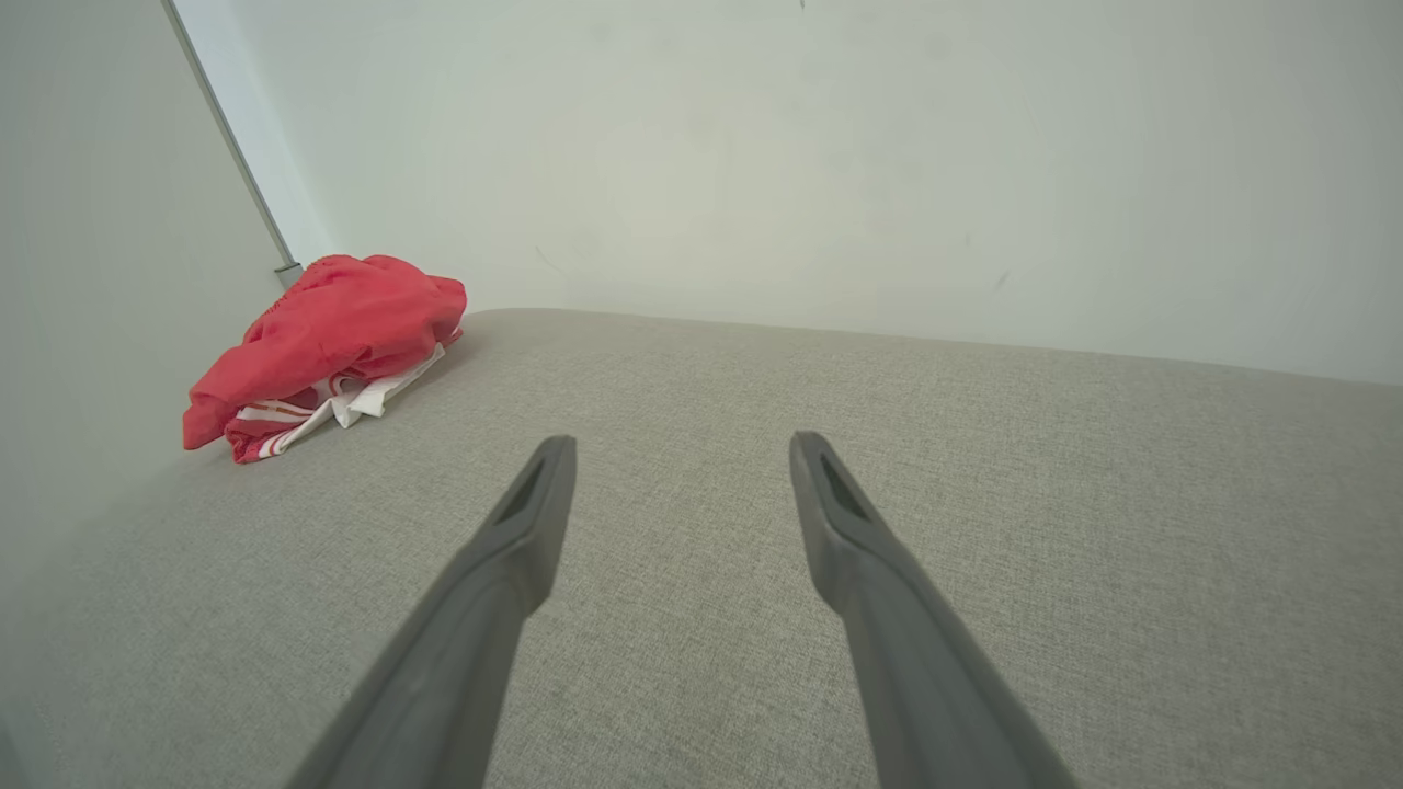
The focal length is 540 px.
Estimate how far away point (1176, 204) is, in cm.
41.6
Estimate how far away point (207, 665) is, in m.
0.249
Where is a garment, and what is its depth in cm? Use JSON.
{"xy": [330, 339], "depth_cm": 38.0}
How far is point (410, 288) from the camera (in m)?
0.441
